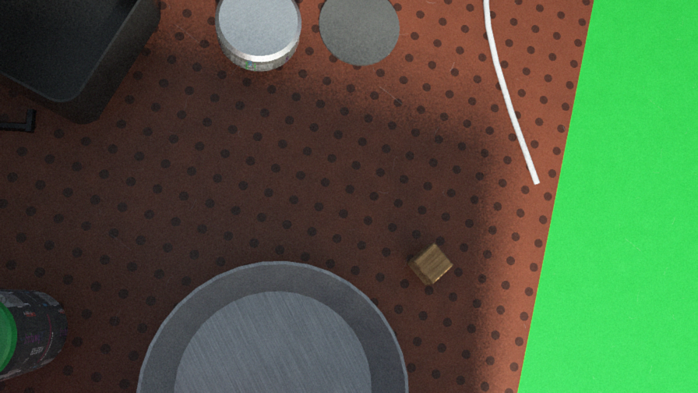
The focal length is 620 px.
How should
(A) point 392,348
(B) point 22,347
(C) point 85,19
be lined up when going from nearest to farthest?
(B) point 22,347
(A) point 392,348
(C) point 85,19

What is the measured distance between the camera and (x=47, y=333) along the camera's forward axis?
513 millimetres

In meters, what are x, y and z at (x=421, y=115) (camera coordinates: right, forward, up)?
(0.077, 0.660, 0.085)

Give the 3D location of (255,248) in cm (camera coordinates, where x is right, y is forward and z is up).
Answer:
(-9.2, 61.2, -5.1)

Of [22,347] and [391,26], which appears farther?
[391,26]

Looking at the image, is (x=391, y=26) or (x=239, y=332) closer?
(x=239, y=332)

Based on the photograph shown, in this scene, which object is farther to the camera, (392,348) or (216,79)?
(216,79)

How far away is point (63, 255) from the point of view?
58.4 cm

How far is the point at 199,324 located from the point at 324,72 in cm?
28.3

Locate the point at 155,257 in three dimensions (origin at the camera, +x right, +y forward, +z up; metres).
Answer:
(-0.185, 0.596, -0.059)

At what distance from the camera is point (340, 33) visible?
0.66m

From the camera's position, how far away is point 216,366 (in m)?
0.58

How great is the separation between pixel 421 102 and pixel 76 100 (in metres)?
0.34

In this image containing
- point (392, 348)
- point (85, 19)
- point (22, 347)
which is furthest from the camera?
point (85, 19)

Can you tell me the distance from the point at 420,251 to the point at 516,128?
172 millimetres

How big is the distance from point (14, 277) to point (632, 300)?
1.30 metres

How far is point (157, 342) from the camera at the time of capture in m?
0.55

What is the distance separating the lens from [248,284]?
1.917ft

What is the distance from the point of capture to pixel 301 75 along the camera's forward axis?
64.7 cm

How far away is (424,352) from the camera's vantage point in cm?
62.1

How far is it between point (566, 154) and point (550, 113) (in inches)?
33.00

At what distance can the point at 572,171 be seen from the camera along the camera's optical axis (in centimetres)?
146.5

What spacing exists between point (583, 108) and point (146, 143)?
3.865 feet
